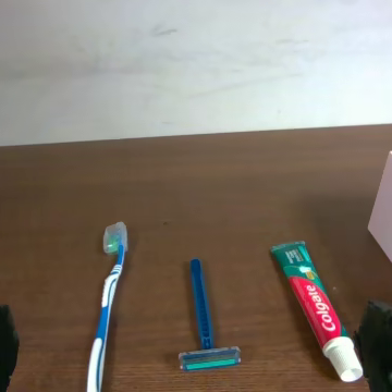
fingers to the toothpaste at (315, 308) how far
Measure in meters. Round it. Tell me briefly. Close to 0.22 meters.
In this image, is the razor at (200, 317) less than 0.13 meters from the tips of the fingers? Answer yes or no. no
